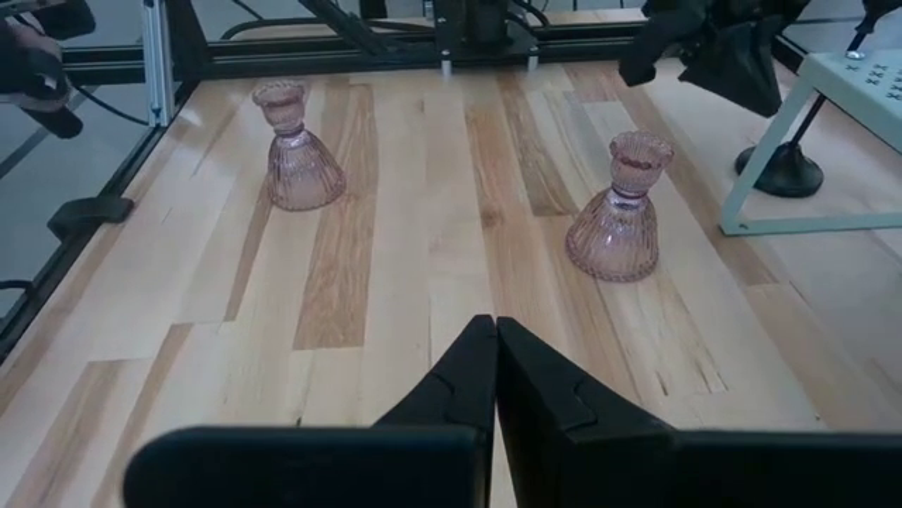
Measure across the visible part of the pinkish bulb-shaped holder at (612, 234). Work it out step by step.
Physical size ~ 10.3 cm
Edges: (607, 280), (629, 132)
Size in the image = sqrt((629 - 607)**2 + (280 - 132)**2) = 150 px
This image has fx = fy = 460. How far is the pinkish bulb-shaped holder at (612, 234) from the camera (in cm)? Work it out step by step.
Distance from the camera = focal length * physical size / size in the image = 460 * 10.3 / 150 = 31.6 cm
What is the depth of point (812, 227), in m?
0.359
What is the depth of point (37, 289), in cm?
33.3
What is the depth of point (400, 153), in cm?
44.5
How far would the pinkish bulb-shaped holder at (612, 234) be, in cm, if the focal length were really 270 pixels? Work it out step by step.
Distance from the camera = focal length * physical size / size in the image = 270 * 10.3 / 150 = 18.5 cm
